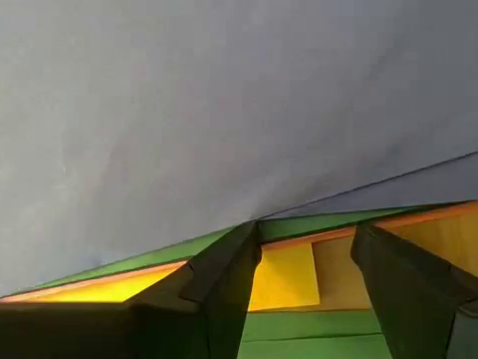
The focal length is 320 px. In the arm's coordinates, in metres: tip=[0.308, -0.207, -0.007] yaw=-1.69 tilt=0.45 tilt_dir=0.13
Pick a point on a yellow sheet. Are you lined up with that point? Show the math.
Yellow sheet: pixel (286, 284)
Spot straight below the gripper: (306, 238)
Offset right in the picture ≈ -0.007 m
Offset up in the picture ≈ -0.017 m
Picture right, in the arm's axes = (cos(yaw), sin(yaw)) = (cos(-1.69), sin(-1.69)) = (-0.119, -0.993)
Picture up, in the arm's axes = (-sin(yaw), cos(yaw)) = (0.993, -0.119)
Move = offset right × picture right + offset up × picture up = -0.007 × (-0.119, -0.993) + (-0.017) × (0.993, -0.119) = (-0.016, 0.009) m
Goal = tip + move = (0.308, -0.207) + (-0.016, 0.009) = (0.292, -0.198) m
Distance to move = √((-0.016)² + 0.009²) = 0.018 m
Lined up (within 0.02 m)? 0.018 < 0.02, so yes
